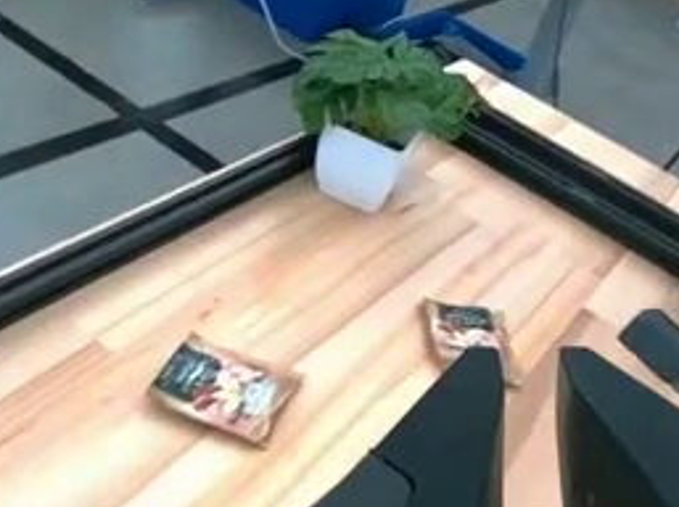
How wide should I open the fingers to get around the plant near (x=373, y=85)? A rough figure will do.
Around 8 centimetres, I'd say.
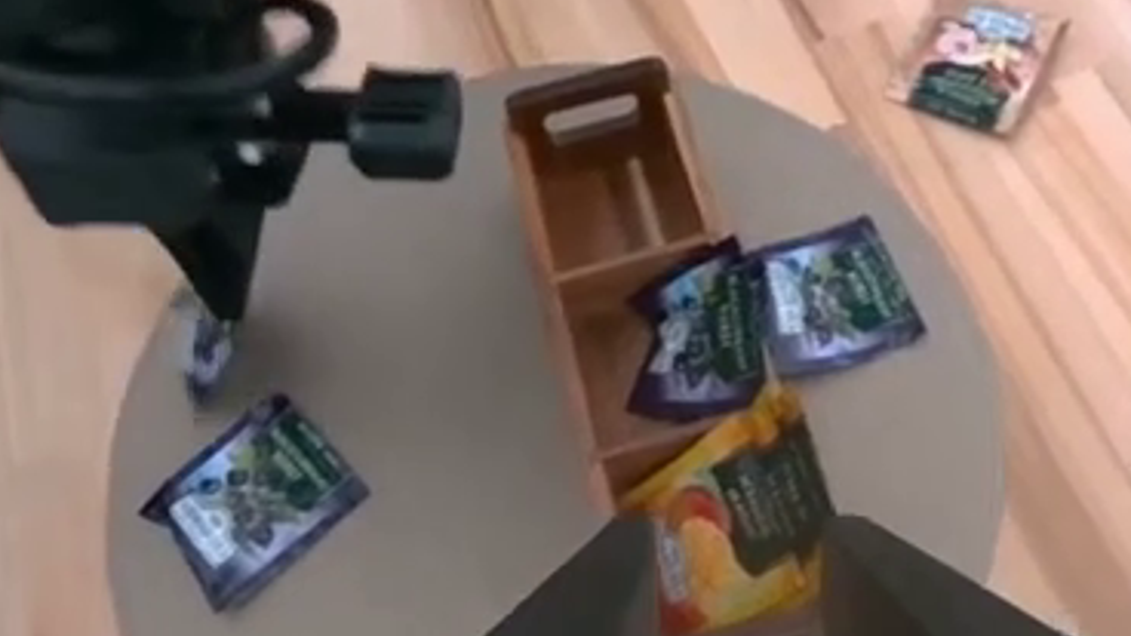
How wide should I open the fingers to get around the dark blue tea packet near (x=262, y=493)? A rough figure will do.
Around 7 centimetres, I'd say.
